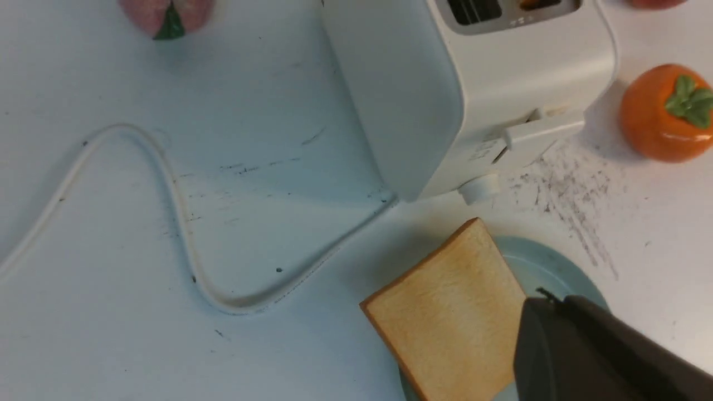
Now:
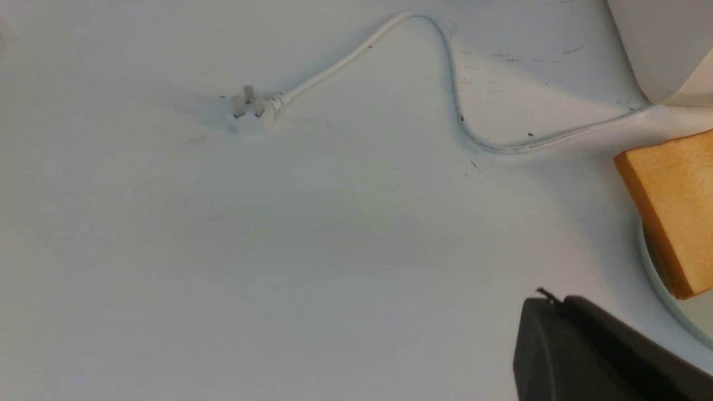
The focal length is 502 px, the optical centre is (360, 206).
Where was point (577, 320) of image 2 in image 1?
on the gripper
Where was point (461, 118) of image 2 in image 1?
[193, 278]
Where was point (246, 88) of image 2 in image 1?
out of view
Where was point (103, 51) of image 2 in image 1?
out of view
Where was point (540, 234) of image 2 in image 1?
[303, 399]
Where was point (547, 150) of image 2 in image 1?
[300, 283]
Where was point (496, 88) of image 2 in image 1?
[232, 216]
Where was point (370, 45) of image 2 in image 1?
[58, 200]
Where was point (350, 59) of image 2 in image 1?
[32, 233]
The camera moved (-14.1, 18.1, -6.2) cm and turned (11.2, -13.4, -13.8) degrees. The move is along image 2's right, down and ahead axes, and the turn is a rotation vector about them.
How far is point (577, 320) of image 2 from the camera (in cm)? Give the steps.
In image 1: it moves with the camera, so can't triangulate
Depth by eye ≈ 10.3 cm
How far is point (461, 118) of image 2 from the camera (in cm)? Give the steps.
In image 1: (193, 278)
Lens distortion: small
With the camera's turn undone = (193, 278) rotated by (-11.2, 13.4, 13.8) degrees = (288, 347)
Shift in y = 347 − 118 = 229 px
Pixels from centre = 347 − 206 = 141 px
Depth = (focal length × move down − pixels from centre × move ahead) ÷ shift = (502 × 18.1 − 141 × (-6.2)) ÷ 229 = (9086.2 − (-874.2)) ÷ 229 = 9960.4 ÷ 229 = 43.5 cm
